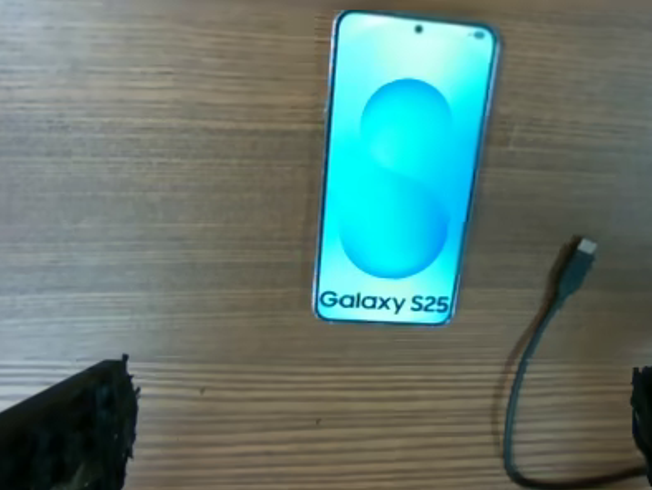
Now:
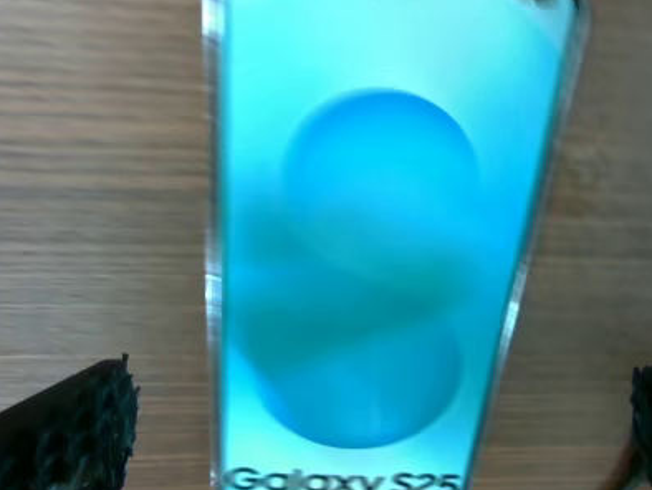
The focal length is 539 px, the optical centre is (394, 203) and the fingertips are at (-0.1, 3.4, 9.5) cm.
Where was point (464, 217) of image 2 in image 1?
[446, 141]
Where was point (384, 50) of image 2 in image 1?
[409, 60]
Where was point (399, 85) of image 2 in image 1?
[416, 76]
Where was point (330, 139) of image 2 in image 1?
[384, 103]
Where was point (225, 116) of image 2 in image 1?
[336, 93]
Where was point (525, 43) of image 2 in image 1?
[471, 56]
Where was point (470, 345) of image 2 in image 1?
[452, 213]
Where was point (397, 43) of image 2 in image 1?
[415, 57]
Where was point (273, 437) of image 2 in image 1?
[347, 271]
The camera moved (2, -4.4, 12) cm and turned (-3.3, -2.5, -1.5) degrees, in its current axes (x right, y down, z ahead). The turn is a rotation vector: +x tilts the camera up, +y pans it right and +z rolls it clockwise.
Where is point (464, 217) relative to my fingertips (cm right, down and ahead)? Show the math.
Same point in image 1: (446, 141)
Lens distortion: small
With the camera's turn undone = (446, 141) rotated by (3.3, 2.5, 1.5) degrees = (472, 111)
Shift in y = 111 - 217 = -106 px
Pixels from centre = 111 - 203 = -92 px
Depth = (focal length * move down - pixels from centre * move ahead) / shift = (539 * (-4.4) - (-92) * 12) / (-106) = (-2371.6 - (-1104)) / (-106) = -1267.6 / (-106) = 12.0 cm
Right of the camera = (x - centre x) * depth / focal length = (464 - 394) * 12.0 / 539 = 1.6 cm
Down from the camera = (y - centre y) * depth / focal length = (217 - 203) * 12.0 / 539 = 0.3 cm
From the fingertips = (right, down, depth) - fingertips = (1.6, 0.3, 12.0) - (-0.1, 3.4, 9.5) = (1.7, -3.1, 2.5) cm
Between the fingers? no
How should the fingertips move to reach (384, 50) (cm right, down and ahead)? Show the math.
Same point in image 1: (409, 60)
Lens distortion: small
With the camera's turn undone = (409, 60) rotated by (3.3, 2.5, 1.5) degrees = (437, 27)
Shift in x = 437 - 384 = 53 px
Pixels from centre = 437 - 394 = 43 px
Depth = (focal length * move right - pixels from centre * move ahead) / shift = (539 * 2 - 43 * 12) / 53 = (1078 - 516) / 53 = 562 / 53 = 10.6 cm
Right of the camera = (x - centre x) * depth / focal length = (384 - 394) * 10.6 / 539 = -0.2 cm
Down from the camera = (y - centre y) * depth / focal length = (50 - 203) * 10.6 / 539 = -3.0 cm
From the fingertips = (right, down, depth) - fingertips = (-0.2, -3.0, 10.6) - (-0.1, 3.4, 9.5) = (-0.1, -6.4, 1.1) cm
Between the fingers? no
